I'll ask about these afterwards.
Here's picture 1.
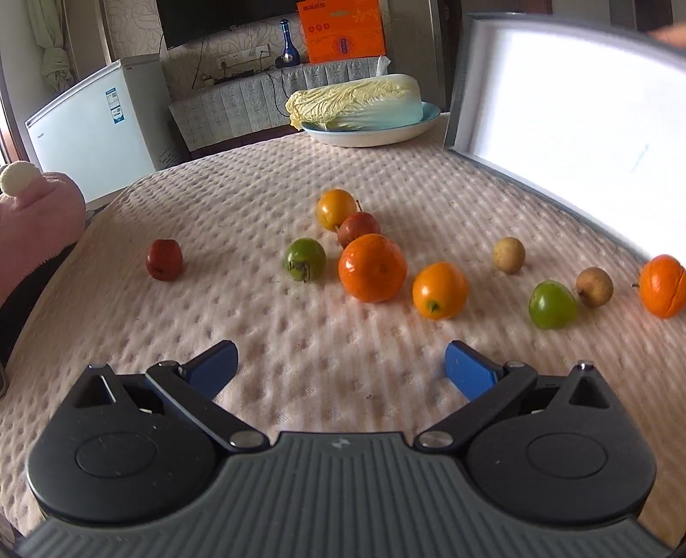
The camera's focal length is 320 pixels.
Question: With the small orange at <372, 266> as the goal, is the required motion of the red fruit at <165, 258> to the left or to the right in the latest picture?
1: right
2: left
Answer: 1

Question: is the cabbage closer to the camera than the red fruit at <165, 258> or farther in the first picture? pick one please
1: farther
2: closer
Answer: 1

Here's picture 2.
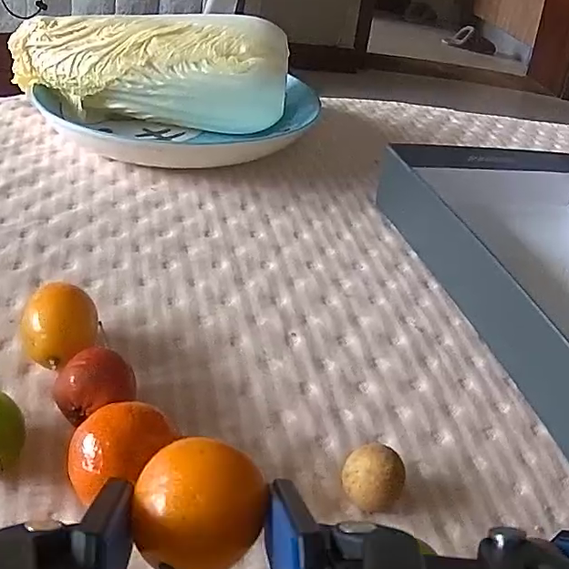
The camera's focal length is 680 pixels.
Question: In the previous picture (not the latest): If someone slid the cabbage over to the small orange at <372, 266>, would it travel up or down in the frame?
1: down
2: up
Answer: 1

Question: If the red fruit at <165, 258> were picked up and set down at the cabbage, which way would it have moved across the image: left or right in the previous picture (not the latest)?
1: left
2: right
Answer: 2

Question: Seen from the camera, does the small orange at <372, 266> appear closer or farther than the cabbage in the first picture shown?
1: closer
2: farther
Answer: 1

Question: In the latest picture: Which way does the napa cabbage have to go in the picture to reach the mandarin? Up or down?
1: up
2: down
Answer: 2

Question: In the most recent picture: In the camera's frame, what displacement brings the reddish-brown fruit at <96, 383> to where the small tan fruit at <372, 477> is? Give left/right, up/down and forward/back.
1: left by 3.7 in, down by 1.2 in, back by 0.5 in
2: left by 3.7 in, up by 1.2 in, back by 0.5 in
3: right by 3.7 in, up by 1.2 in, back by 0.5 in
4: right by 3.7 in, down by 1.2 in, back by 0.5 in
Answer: 4

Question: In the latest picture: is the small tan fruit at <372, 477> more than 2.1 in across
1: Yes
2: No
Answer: 2

